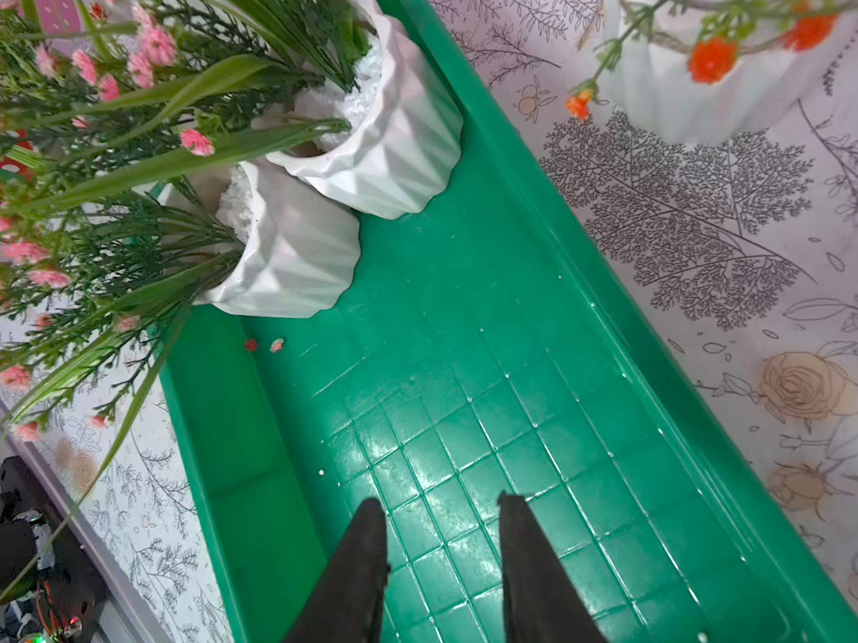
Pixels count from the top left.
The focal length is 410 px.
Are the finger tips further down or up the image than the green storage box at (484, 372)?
Down.
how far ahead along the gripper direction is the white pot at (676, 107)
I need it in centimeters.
Roughly 12.3 cm.
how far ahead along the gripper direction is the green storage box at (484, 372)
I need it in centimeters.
Roughly 12.6 cm.
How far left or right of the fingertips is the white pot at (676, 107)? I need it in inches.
3.8 in to the right.
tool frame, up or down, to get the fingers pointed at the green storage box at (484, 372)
Down.
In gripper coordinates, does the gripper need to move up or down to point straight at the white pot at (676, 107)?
Up.
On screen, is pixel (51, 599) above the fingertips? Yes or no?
No.
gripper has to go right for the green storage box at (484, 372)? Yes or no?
Yes.
